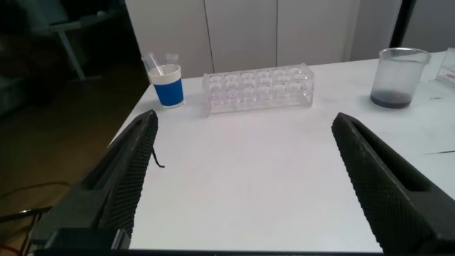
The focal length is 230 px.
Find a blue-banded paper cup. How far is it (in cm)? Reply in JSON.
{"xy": [166, 82], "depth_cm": 53.4}
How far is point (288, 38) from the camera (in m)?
1.30
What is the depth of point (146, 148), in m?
0.10
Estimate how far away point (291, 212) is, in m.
0.30
